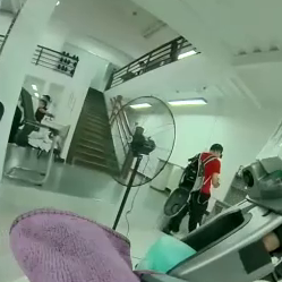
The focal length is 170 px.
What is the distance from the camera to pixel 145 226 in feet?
7.576

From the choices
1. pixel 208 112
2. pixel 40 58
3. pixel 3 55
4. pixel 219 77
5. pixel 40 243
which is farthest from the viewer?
pixel 40 58

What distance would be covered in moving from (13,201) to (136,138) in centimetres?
141.1

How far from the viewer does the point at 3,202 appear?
4.415ft

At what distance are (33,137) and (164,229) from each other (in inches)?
90.68

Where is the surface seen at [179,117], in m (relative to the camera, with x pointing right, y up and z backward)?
(1.070, 0.678, -4.915)

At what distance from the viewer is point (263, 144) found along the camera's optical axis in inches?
115.13

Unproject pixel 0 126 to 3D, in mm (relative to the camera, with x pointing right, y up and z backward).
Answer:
(-1202, 198, -1243)

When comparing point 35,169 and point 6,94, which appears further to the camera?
point 35,169

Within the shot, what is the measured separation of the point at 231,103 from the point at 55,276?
436.0 cm

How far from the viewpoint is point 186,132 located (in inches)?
177.47

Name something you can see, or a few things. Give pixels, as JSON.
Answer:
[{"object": "person", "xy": [208, 176]}]

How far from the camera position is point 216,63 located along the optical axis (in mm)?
2627

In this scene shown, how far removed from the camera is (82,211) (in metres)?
1.787

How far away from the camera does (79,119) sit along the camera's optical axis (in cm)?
359.2

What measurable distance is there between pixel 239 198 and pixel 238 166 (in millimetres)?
648

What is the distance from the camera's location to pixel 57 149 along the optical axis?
1768 millimetres
